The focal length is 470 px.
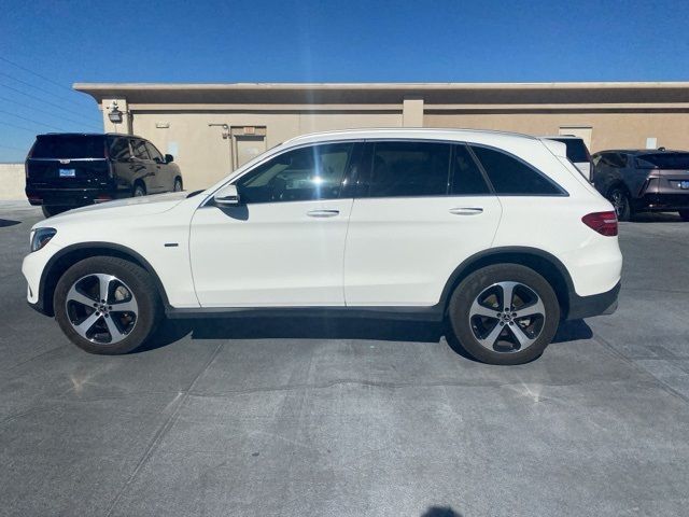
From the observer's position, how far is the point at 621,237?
9.10 meters

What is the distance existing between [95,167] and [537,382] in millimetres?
8954

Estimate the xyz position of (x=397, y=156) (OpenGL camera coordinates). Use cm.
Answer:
(42, 80, -375)

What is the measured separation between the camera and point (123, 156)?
1000 cm

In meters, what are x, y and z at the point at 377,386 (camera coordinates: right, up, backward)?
(0.23, -0.90, -3.36)

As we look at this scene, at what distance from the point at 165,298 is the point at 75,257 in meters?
0.80

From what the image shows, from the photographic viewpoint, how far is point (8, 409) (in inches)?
119

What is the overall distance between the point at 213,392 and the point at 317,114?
14.4 metres

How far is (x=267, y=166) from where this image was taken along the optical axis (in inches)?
148

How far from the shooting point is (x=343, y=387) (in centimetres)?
334

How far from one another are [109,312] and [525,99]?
51.5ft

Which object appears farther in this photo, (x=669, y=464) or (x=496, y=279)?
(x=496, y=279)

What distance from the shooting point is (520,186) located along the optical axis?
3.64 meters

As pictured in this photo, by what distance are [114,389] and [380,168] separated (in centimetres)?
252

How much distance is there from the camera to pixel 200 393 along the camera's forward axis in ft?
10.7

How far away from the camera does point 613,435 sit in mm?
2773

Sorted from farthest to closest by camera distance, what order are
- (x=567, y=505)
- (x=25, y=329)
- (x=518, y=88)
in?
(x=518, y=88) → (x=25, y=329) → (x=567, y=505)

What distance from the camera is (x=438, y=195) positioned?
3646mm

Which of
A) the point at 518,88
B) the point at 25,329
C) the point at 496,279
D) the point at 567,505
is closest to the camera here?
the point at 567,505

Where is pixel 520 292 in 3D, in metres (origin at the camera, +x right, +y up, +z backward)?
(1.36, -0.26, -3.67)

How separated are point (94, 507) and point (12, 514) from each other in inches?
13.8

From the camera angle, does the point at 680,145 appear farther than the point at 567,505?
Yes

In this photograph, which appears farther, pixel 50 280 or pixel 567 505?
pixel 50 280
